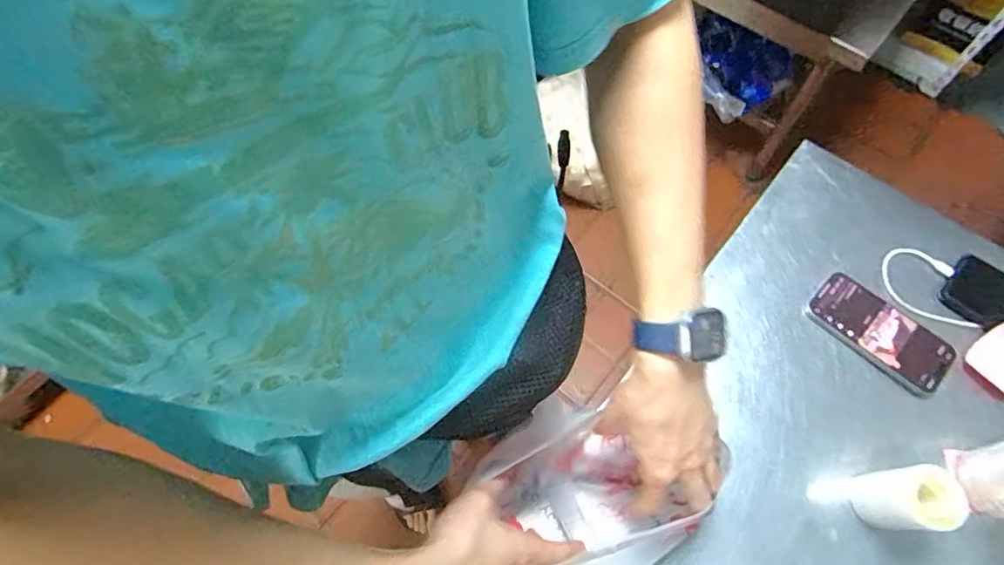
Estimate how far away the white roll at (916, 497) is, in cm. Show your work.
Edge pixels: (848, 500), (967, 501)
True span ≈ 10.9 cm
Apparent span = sqrt((967 - 848)^2 + (501 - 500)^2) = 119 px
Focal length ≈ 540 px
Depth = focal length * true span / apparent span = 540 * 10.9 / 119 = 49.5 cm
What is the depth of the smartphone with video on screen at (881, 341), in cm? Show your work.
Edge pixels: (818, 288), (943, 378)
True span ≈ 17.1 cm
Apparent span = sqrt((943 - 818)^2 + (378 - 288)^2) = 154 px
Depth = focal length * true span / apparent span = 540 * 17.1 / 154 = 60.0 cm
